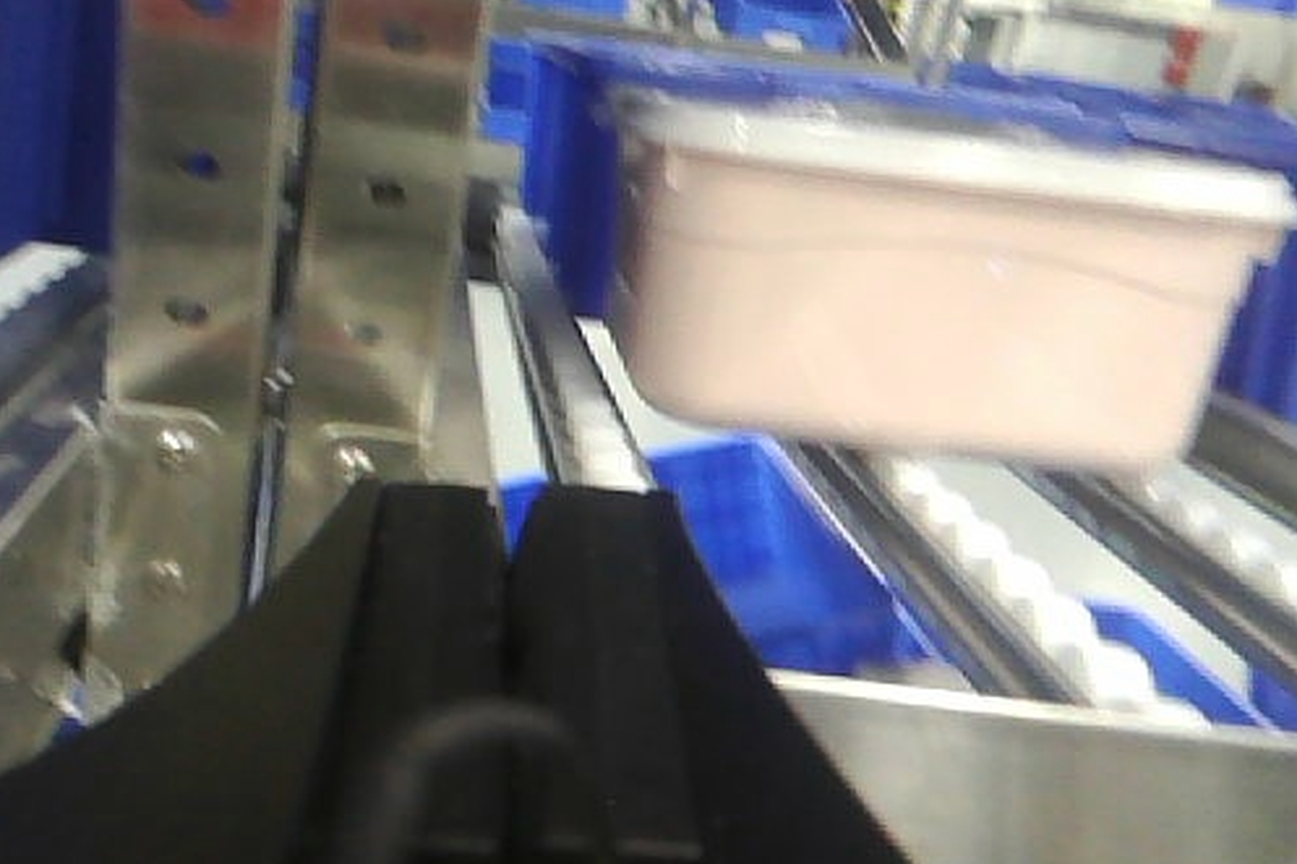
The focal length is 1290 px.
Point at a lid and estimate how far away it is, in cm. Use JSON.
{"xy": [857, 139], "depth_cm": 55.6}
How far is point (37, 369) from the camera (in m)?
0.569
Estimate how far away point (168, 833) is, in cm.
6.4
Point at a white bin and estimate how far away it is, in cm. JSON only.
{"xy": [867, 277], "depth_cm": 58.4}
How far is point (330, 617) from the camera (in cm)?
9.1
